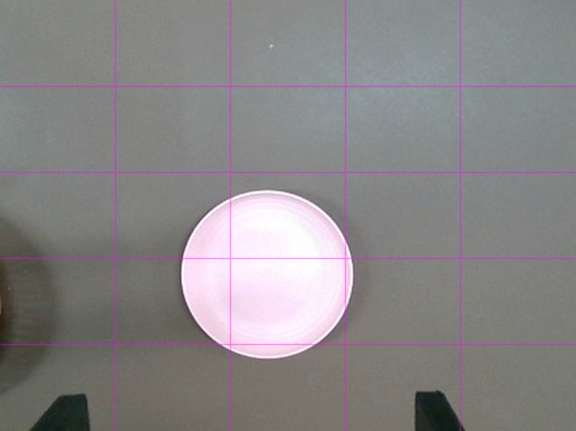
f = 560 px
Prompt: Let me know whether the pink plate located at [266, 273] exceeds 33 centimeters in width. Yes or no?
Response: No.

